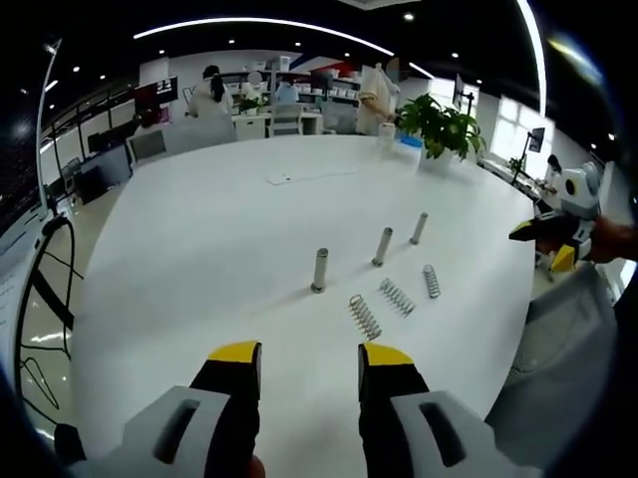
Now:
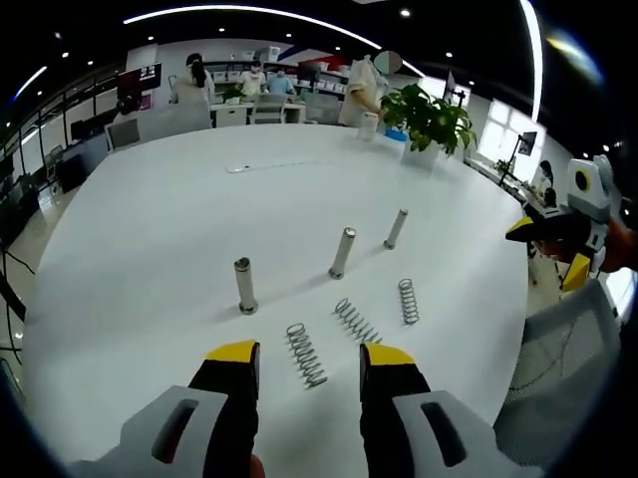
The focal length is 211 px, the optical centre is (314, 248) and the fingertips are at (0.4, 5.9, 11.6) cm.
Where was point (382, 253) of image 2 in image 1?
[409, 248]
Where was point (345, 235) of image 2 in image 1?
[385, 233]
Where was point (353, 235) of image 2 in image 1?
[390, 233]
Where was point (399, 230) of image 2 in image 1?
[421, 229]
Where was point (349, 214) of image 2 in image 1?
[381, 218]
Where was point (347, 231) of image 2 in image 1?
[386, 230]
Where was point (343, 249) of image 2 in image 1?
[383, 244]
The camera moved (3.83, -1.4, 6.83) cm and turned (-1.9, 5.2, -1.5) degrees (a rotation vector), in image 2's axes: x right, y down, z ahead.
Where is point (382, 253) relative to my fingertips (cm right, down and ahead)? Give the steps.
Same point in image 1: (409, 248)
Lens distortion: small
Without the rotation = (409, 248) rotated by (1.9, -5.2, 1.5) degrees = (387, 243)
Parallax in y = 243 - 253 = -10 px
Pixels from centre = 243 - 248 = -5 px
Depth = (focal length * move down - pixels from centre * move ahead) / parallax = (211 * (-1.4) - (-5) * 6.83) / (-10) = (-295.4 - (-34.15)) / (-10) = -261.25 / (-10) = 26.1 cm
Right of the camera ≈ 8.7 cm
Down from the camera ≈ 0.6 cm
From the fingertips = (right, down, depth) - fingertips = (8.7, 0.6, 26.1) - (0.4, 5.9, 11.6) = (8.3, -5.3, 14.5) cm
Would the fingertips close on that exact spot? no
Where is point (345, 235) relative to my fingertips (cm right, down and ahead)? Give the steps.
Same point in image 1: (385, 233)
Lens distortion: too large to triangulate
Depth ≈ 18.7 cm
Right of the camera = (x - centre x) * depth / focal length = (345 - 314) * 18.7 / 211 = 2.7 cm
Down from the camera = (y - centre y) * depth / focal length = (235 - 248) * 18.7 / 211 = -1.2 cm
From the fingertips = (right, down, depth) - fingertips = (2.7, -1.2, 18.7) - (0.4, 5.9, 11.6) = (2.3, -7.1, 7.1) cm
Would the fingertips close on that exact spot? no
